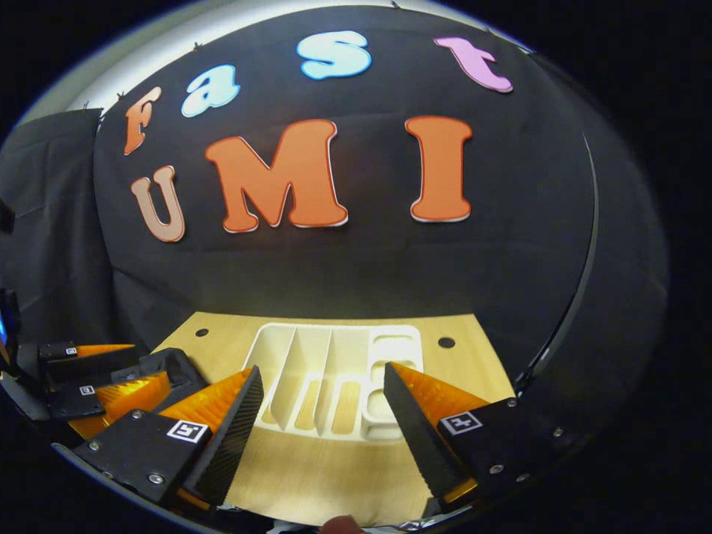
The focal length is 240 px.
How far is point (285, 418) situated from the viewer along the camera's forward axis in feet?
1.273

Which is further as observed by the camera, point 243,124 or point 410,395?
point 243,124

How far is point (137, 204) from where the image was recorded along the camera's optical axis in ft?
1.768

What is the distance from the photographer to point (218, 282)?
2.229 ft

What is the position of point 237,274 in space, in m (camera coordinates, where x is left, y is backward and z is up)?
(0.356, -0.656, -0.023)

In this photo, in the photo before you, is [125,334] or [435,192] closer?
[435,192]

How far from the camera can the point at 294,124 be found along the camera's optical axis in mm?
427

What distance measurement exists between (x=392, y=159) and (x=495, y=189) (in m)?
0.259

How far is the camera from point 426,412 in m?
0.085

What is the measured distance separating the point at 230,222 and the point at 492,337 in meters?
0.942

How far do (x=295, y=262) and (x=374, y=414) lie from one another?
18.14 inches

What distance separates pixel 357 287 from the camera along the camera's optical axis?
2.126 feet

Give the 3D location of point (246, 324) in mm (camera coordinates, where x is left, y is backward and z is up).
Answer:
(382, -755, -234)

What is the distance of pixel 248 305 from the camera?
725 millimetres

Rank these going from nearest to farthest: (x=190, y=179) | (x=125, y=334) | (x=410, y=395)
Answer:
(x=410, y=395), (x=190, y=179), (x=125, y=334)

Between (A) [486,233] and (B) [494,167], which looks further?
(A) [486,233]

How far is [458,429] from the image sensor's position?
0.209 ft

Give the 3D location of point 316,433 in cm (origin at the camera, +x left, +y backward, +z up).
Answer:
(6.1, -36.6, -38.3)

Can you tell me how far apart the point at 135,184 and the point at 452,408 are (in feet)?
3.235

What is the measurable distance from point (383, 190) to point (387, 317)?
41.9 centimetres

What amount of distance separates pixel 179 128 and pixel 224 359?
808mm

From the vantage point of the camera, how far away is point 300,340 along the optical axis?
0.491 meters

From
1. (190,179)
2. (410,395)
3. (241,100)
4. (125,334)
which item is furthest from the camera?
(125,334)
